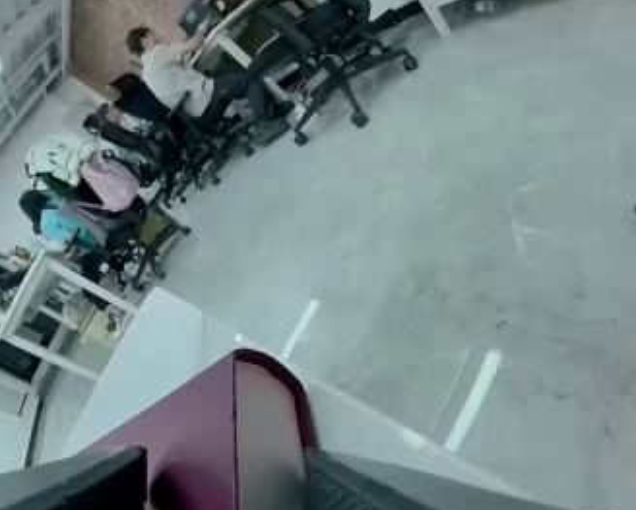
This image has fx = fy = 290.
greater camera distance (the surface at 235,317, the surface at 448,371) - The surface at 235,317.
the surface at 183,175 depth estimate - 3194 mm.
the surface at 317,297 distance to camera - 829 mm.
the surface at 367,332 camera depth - 659 mm.
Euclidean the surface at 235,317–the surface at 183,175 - 2790 mm.
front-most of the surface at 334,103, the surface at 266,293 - The surface at 266,293.
